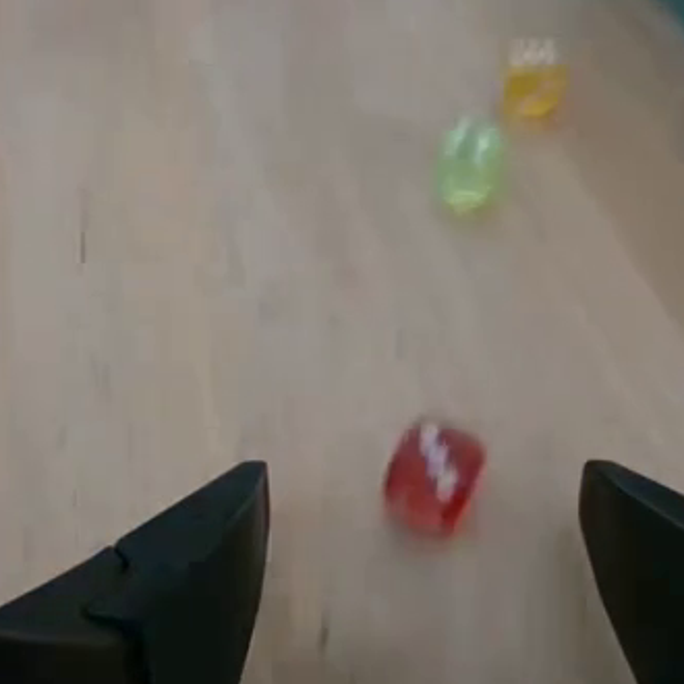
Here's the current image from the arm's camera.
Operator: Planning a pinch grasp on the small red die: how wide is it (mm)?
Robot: 16 mm
